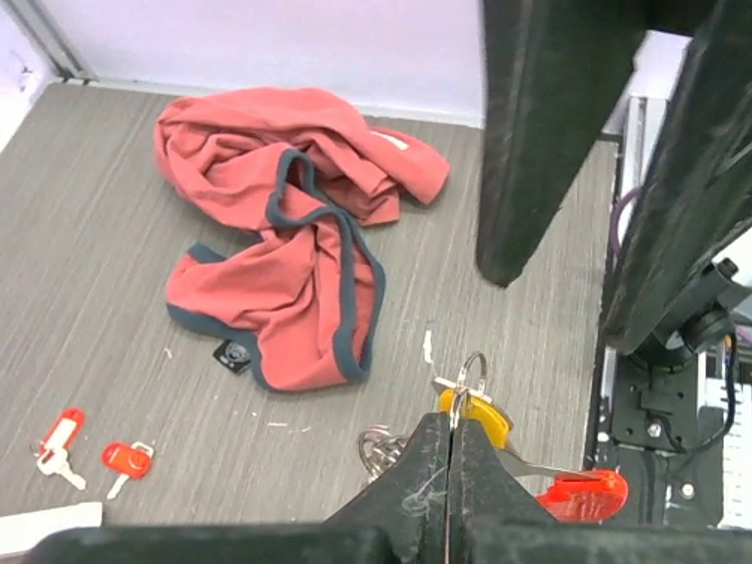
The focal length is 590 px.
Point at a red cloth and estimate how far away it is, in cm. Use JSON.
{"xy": [299, 292], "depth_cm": 54.3}
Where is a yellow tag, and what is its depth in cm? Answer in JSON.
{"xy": [476, 410], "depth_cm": 15.4}
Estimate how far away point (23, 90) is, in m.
0.72
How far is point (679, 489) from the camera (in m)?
0.47
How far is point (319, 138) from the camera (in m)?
0.55
